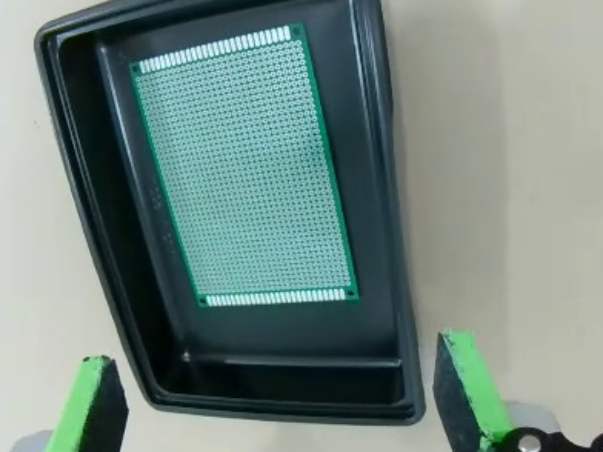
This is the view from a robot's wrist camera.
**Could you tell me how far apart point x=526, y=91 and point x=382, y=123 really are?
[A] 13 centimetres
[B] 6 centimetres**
[B] 6 centimetres

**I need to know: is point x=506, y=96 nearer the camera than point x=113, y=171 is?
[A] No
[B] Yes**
[B] Yes

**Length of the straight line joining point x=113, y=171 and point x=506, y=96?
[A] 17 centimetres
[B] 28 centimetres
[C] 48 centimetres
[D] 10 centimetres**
[A] 17 centimetres

